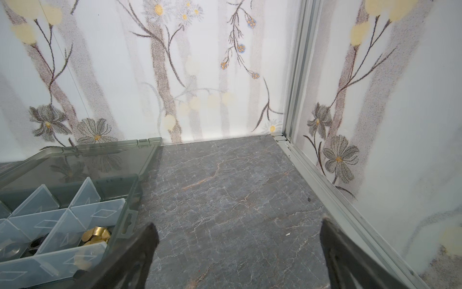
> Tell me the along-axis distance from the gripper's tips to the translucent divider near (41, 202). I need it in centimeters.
approx. 13.3 centimeters
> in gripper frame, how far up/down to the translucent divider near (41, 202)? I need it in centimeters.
down: 11.7 centimeters
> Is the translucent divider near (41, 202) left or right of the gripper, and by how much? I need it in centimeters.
left: 32.5 centimeters
